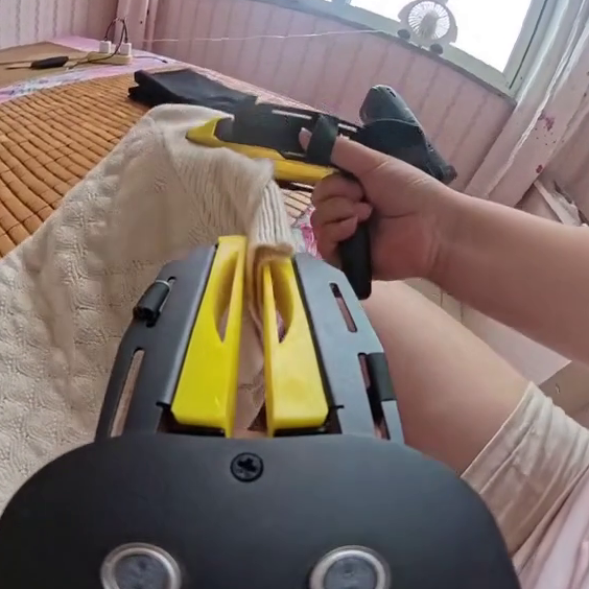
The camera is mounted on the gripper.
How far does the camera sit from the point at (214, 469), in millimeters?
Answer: Close to 51 millimeters.
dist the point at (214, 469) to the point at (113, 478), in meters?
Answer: I get 0.020 meters.
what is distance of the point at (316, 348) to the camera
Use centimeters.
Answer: Depth: 8.3 centimeters.
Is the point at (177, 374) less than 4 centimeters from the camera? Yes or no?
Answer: No
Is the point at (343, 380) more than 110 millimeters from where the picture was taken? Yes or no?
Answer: No
